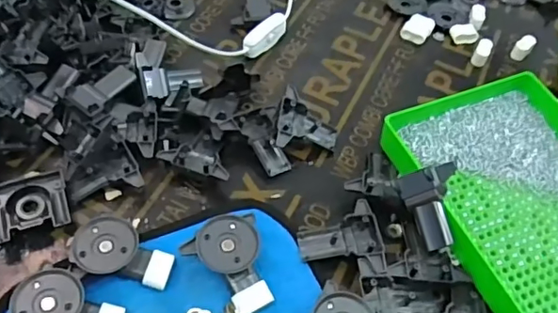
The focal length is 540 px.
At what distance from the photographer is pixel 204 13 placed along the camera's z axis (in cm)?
55.5

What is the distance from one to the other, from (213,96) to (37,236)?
18.0cm

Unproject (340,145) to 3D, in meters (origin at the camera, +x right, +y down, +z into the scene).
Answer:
(0.052, -0.010, 0.466)

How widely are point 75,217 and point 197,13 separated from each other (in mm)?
254

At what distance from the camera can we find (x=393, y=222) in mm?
424

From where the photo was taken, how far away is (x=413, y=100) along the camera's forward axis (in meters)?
0.504

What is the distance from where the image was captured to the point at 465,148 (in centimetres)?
45.0

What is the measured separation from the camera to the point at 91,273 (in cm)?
35.4

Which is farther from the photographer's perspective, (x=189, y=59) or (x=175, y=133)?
(x=189, y=59)

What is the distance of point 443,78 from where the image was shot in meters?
0.523

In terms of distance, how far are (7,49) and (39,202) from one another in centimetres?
14.5

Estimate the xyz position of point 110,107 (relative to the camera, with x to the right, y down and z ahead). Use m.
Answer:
(-0.141, -0.041, 0.449)

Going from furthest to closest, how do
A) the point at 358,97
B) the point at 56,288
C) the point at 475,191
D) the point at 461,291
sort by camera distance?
the point at 358,97, the point at 475,191, the point at 461,291, the point at 56,288

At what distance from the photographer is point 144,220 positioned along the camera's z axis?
408 mm

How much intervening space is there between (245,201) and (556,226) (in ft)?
0.777

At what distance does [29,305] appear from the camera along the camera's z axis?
1.095ft

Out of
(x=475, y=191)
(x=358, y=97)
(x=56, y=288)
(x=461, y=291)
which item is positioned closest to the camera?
(x=56, y=288)

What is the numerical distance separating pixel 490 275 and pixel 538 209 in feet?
0.304

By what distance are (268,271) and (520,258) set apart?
0.601ft

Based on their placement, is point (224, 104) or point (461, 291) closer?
point (461, 291)

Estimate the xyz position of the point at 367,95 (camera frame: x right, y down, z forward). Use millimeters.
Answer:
(82, -57, 507)

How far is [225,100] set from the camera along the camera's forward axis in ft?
1.547

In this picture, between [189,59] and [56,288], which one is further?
[189,59]
